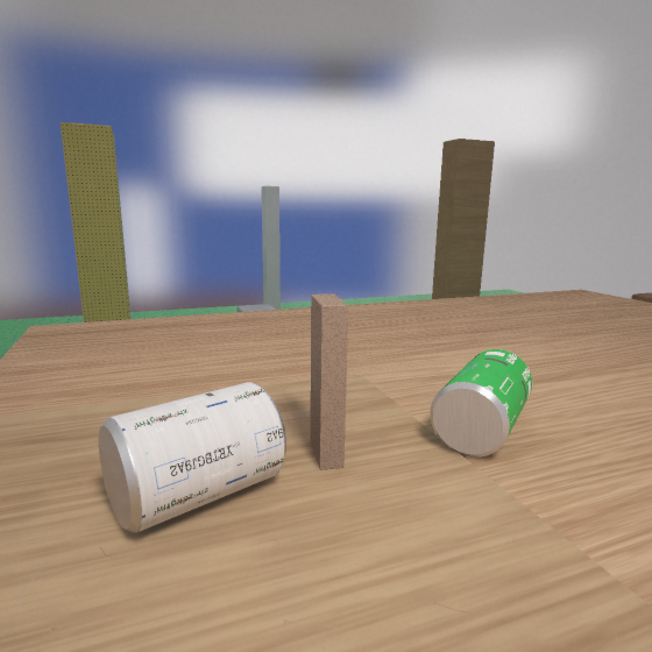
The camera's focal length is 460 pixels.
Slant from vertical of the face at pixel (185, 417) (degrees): 67
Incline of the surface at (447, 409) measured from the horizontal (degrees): 90
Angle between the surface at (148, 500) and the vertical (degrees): 1
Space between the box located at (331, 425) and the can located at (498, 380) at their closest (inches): 3
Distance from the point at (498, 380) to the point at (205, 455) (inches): 10
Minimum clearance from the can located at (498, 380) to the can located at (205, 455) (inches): 5
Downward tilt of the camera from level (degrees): 14
